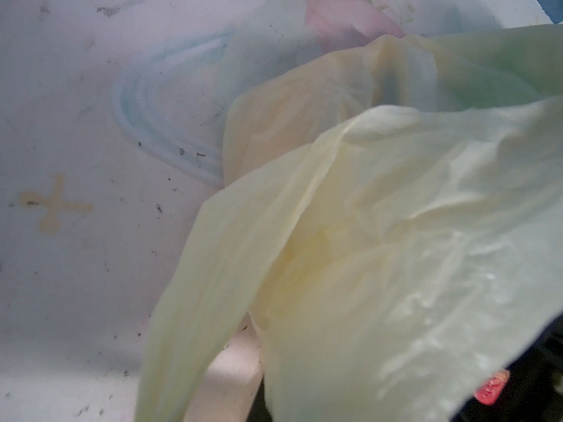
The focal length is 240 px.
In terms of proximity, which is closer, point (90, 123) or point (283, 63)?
point (90, 123)

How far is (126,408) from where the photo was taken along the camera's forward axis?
11.1 centimetres

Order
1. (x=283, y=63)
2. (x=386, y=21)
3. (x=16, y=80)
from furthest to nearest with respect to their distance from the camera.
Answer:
1. (x=386, y=21)
2. (x=283, y=63)
3. (x=16, y=80)

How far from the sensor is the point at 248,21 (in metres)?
0.140

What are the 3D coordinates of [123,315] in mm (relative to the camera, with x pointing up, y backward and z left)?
(-46, -112, 73)

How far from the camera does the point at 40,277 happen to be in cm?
10.3

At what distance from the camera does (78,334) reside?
0.350 feet

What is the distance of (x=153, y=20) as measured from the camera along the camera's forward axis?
123 millimetres

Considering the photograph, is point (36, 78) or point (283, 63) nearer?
point (36, 78)

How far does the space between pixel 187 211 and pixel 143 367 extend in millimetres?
71

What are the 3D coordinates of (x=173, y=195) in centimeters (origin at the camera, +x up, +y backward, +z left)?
(0.7, -12.2, 5.4)

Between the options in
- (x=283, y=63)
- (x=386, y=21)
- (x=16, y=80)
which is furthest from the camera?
(x=386, y=21)

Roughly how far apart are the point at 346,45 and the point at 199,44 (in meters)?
0.095

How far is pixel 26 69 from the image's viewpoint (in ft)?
0.347

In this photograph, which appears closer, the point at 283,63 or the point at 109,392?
the point at 109,392

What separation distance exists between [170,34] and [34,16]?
0.169 ft

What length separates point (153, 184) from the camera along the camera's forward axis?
11.9cm

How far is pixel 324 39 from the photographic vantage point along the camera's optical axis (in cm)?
15.5

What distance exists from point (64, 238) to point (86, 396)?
0.217ft

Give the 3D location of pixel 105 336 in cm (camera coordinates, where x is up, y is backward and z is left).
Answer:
(-5.4, -11.0, 8.0)

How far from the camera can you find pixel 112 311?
0.111 metres

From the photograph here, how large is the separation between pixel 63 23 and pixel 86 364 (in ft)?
0.462
